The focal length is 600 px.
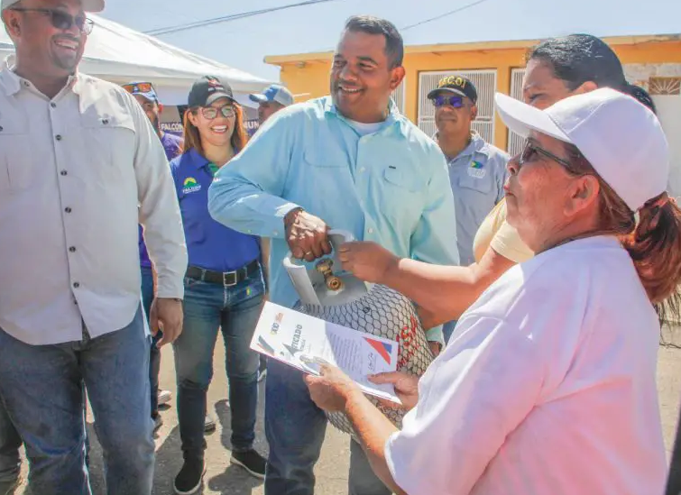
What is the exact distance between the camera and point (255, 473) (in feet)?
10.7

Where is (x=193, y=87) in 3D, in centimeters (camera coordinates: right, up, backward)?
(-91, 99, -369)

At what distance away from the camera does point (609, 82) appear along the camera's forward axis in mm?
1924

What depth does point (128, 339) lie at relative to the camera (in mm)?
2325

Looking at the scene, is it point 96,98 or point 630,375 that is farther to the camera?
point 96,98

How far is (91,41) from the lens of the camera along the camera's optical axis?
20.1ft

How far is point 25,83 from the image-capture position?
216 centimetres

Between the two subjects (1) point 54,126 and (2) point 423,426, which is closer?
(2) point 423,426

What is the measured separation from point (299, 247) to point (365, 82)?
0.75 metres

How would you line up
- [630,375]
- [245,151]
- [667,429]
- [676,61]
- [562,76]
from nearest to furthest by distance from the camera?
[630,375], [562,76], [245,151], [667,429], [676,61]

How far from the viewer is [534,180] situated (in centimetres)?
120

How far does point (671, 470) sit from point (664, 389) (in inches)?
158

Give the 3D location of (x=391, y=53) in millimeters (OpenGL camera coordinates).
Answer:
(198, 762, -2346)

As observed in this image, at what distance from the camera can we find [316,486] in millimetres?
3216

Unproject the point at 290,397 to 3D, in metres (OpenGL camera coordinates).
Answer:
(-0.18, -0.54, -2.15)

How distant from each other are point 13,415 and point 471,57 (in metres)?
15.2

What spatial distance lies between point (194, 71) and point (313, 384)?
608 cm

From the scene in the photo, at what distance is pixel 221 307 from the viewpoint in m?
3.24

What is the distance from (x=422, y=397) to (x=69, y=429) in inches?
64.5

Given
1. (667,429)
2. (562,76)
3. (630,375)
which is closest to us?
(630,375)

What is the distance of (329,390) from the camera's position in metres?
1.57

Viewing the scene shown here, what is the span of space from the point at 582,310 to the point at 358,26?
162cm

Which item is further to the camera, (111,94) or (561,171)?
(111,94)
